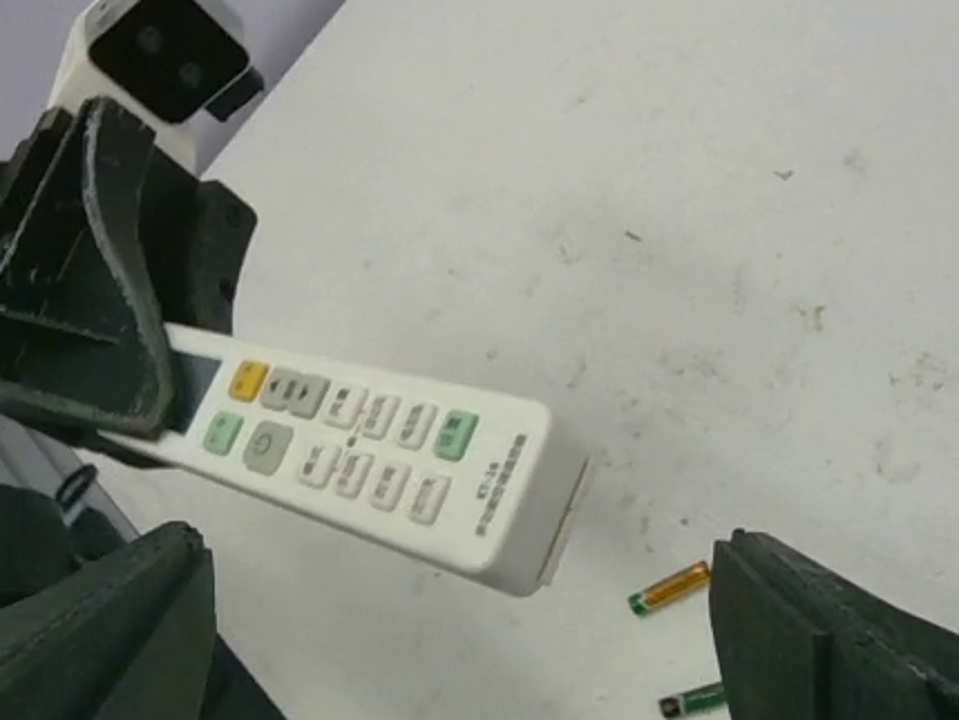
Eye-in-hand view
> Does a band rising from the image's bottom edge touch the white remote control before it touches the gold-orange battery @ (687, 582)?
no
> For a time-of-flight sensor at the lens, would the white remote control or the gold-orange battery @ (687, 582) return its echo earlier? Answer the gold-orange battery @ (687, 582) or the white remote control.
the white remote control
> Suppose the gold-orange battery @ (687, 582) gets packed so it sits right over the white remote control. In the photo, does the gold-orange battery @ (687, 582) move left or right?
left
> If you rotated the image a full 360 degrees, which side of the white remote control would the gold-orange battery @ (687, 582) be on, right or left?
right
